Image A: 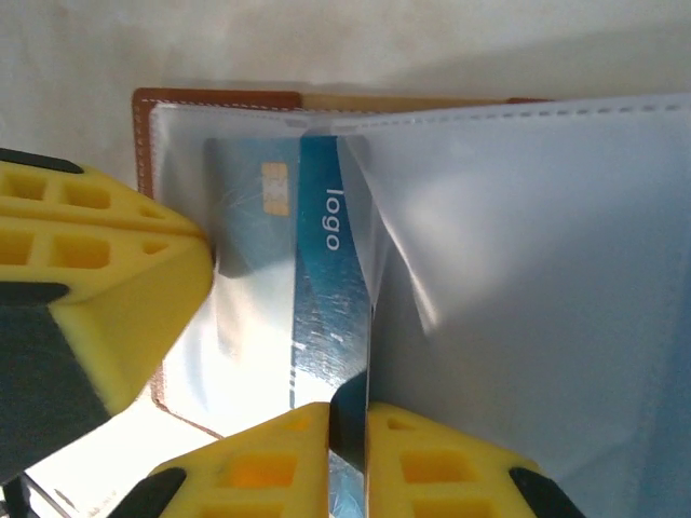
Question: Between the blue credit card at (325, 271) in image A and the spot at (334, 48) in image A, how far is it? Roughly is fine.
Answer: 5cm

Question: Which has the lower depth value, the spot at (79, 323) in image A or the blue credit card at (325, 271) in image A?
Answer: the spot at (79, 323) in image A

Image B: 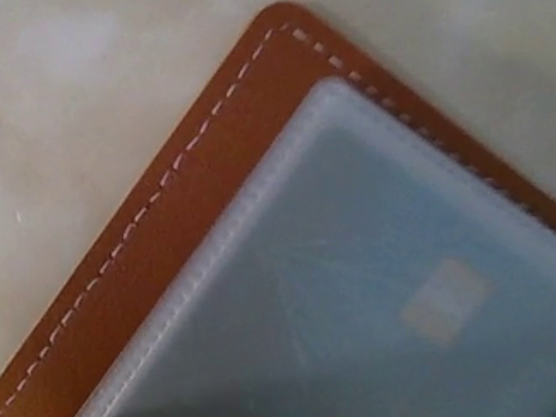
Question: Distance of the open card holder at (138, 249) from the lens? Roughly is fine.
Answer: 10cm

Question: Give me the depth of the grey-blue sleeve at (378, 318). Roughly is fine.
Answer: 9cm

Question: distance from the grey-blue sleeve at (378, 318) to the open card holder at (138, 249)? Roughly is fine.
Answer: 3cm

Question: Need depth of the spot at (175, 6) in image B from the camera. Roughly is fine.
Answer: 9cm

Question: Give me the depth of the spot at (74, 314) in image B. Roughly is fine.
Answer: 9cm

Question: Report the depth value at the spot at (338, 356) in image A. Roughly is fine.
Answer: 10cm

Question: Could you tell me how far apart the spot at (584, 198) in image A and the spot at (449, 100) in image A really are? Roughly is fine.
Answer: 3cm

